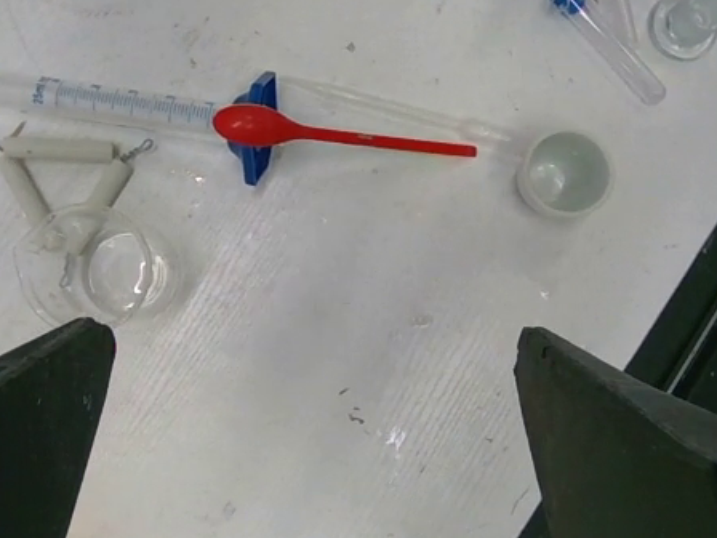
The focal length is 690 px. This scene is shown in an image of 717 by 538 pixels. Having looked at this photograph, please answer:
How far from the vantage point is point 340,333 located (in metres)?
0.37

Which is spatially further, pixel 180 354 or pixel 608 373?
pixel 180 354

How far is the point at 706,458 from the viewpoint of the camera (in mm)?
78

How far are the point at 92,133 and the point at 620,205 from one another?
291mm

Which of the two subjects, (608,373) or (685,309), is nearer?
(608,373)

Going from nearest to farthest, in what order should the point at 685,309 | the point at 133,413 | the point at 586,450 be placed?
the point at 586,450 → the point at 133,413 → the point at 685,309

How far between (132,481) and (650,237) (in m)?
0.31

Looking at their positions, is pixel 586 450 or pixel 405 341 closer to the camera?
pixel 586 450

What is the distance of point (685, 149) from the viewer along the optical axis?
390 mm

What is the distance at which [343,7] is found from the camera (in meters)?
0.38

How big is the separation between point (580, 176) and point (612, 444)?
0.974 feet

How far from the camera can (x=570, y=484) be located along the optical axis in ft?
0.38

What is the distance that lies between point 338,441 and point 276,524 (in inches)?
2.18

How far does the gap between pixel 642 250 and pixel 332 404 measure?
19.0 cm

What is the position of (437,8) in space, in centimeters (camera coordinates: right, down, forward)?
(4.4, -14.4, 38.2)

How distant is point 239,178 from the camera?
1.220 ft

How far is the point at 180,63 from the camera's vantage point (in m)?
0.37

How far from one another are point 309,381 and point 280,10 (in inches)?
7.98

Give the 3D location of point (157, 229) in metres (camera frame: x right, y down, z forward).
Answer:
(-0.108, -0.021, 0.368)

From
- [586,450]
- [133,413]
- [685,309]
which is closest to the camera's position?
[586,450]

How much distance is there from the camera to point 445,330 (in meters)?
0.38

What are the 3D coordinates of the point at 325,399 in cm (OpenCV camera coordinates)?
(-1.8, 7.0, 37.3)

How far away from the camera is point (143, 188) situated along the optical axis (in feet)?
1.21
